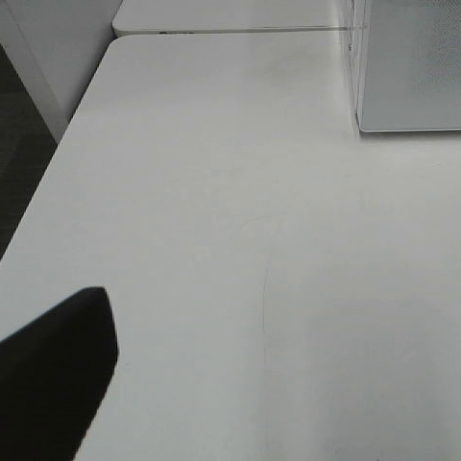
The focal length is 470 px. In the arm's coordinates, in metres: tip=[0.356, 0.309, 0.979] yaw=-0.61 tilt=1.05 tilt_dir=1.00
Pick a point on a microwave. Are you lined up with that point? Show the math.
Microwave: pixel (438, 64)
Going straight down, the gripper lands: below the image
Offset right in the image ≈ 0.130 m
Offset up in the image ≈ 0.355 m
Image right, in the arm's axes = (cos(yaw), sin(yaw)) = (cos(-0.61), sin(-0.61)) = (0.820, -0.573)
Image up, in the arm's axes = (-sin(yaw), cos(yaw)) = (0.573, 0.820)
Move = offset right · image right + offset up · image up = 0.130 · (0.820, -0.573) + 0.355 · (0.573, 0.820) = (0.310, 0.217) m
New position = tip + move = (0.356, 0.309) + (0.310, 0.217) = (0.666, 0.526) m
Length of the move = √(0.310² + 0.217²) = 0.378 m
Lined up (within 0.02 m)? 0.378 ≥ 0.02, so no
